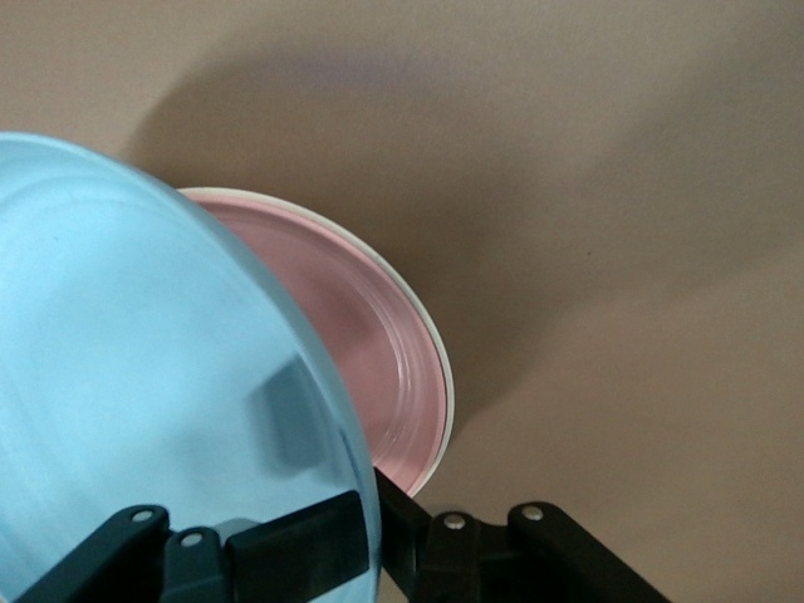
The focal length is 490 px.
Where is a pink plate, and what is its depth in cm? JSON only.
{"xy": [372, 323], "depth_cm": 21.6}
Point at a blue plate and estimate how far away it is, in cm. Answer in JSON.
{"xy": [168, 380], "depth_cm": 16.4}
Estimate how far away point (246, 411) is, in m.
0.163
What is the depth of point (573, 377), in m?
0.242
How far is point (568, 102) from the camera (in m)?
0.189
